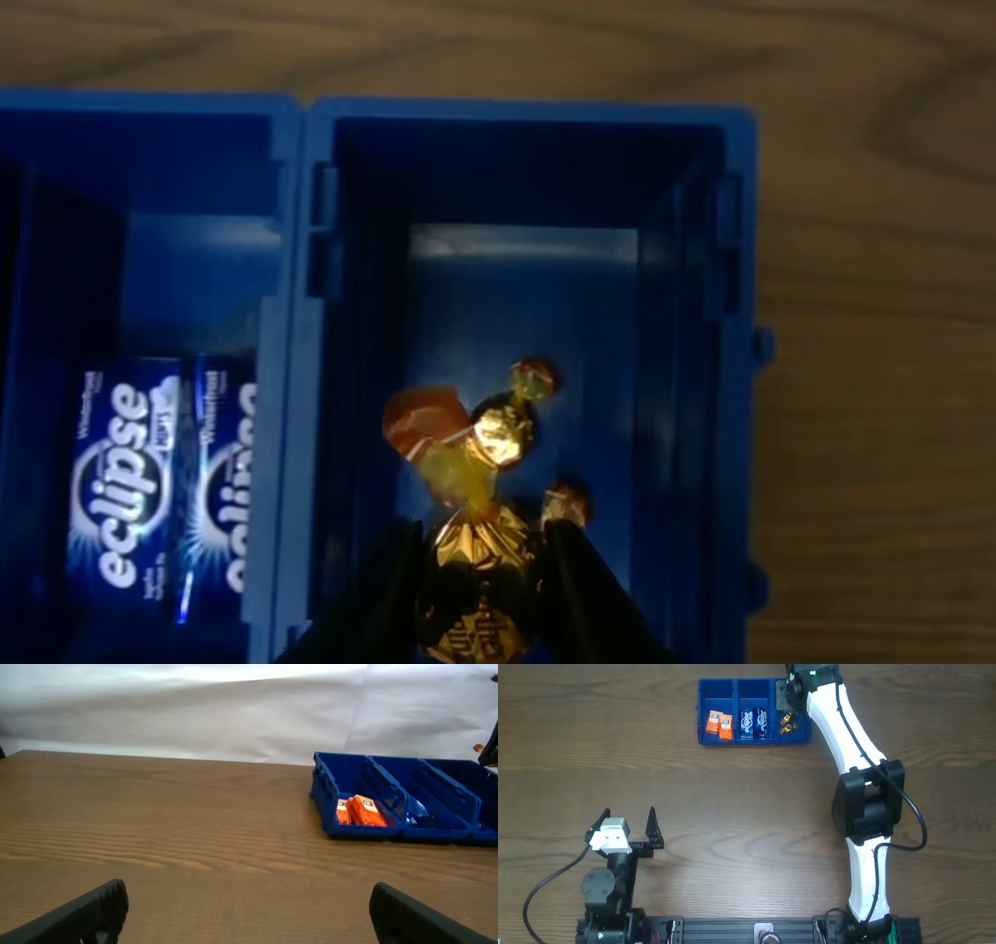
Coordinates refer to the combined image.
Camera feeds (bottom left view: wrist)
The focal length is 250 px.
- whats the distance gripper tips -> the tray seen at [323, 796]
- About 13.4 inches.
